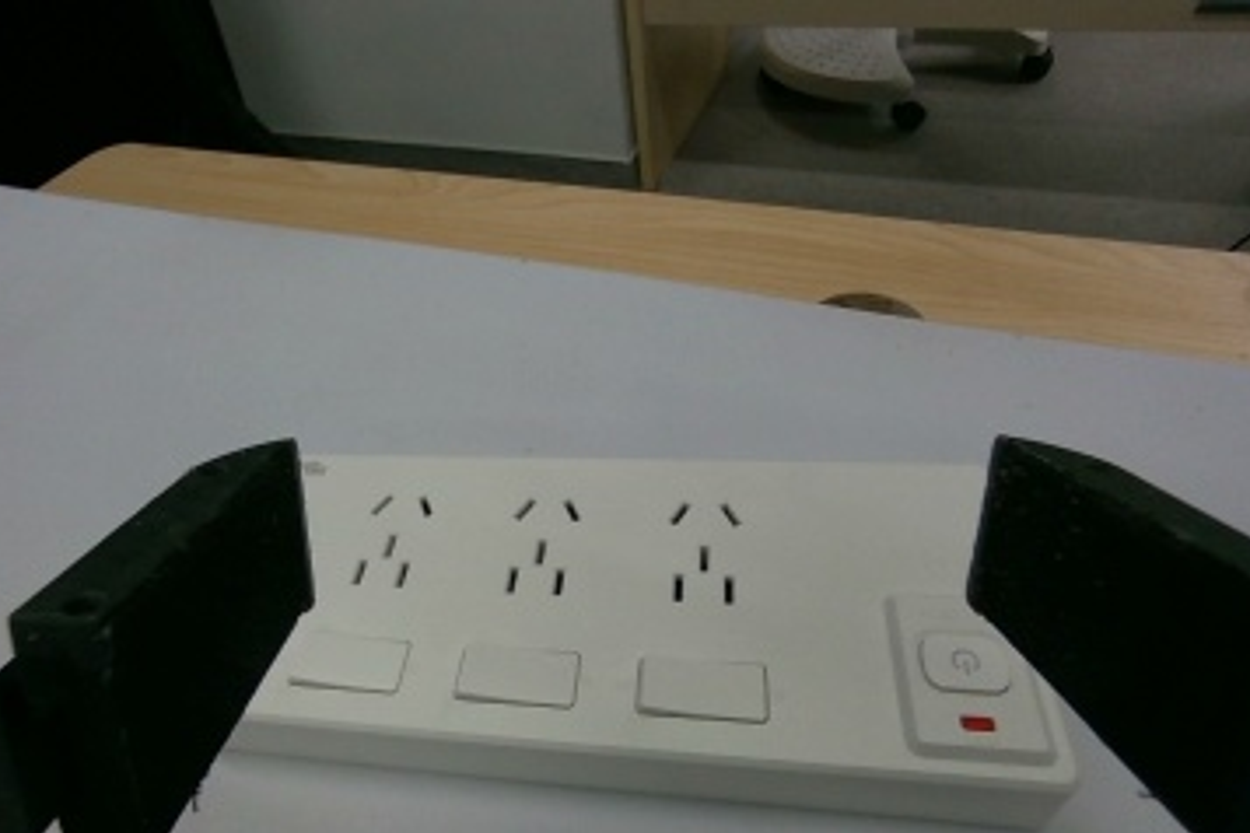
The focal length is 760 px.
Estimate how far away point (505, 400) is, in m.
0.283
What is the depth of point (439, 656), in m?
0.190
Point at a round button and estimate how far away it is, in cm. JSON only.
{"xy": [964, 663], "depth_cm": 16.8}
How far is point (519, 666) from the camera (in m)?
0.183
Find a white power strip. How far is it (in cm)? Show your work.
Position in the image: (653, 645)
Edges: (648, 792), (680, 462)
Apparent span = sqrt((680 - 648)^2 + (792 - 462)^2) = 332 px
True span: about 8.7 cm
Depth = focal length * true span / apparent span = 760 * 8.7 / 332 = 19.9 cm
